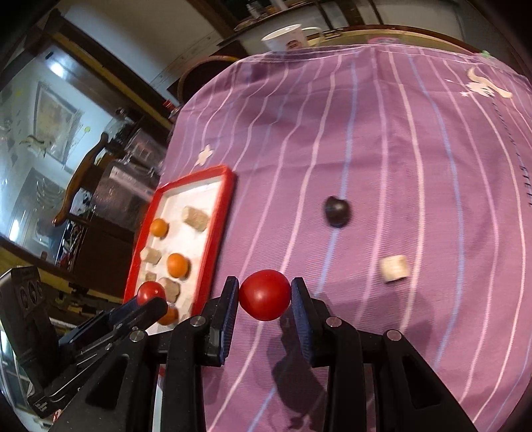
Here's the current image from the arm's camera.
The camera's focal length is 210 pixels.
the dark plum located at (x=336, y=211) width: 2.8 cm
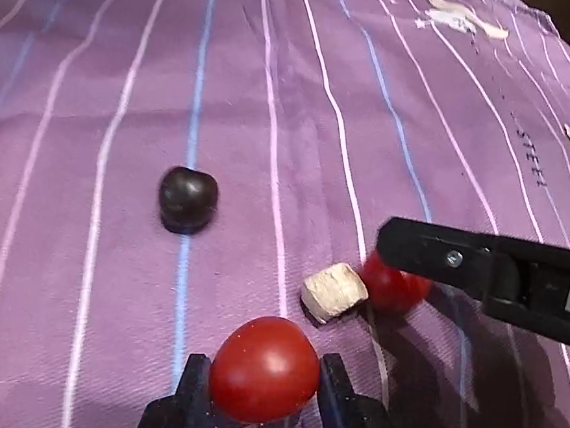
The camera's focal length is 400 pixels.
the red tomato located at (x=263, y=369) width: 3.2 cm
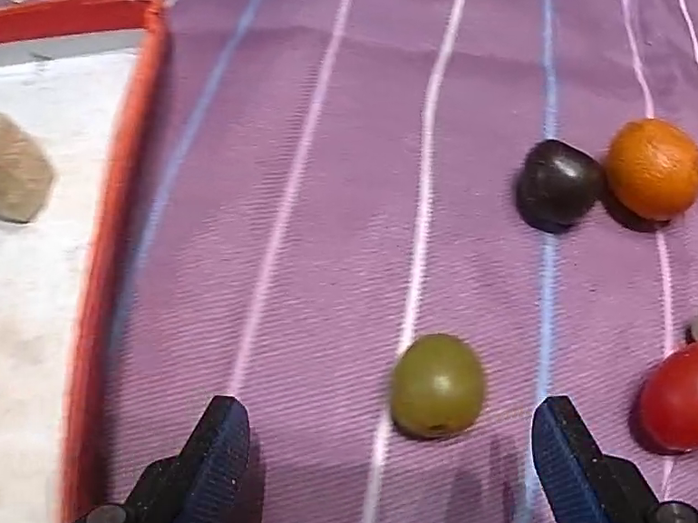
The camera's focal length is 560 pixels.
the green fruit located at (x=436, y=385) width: 2.5 cm
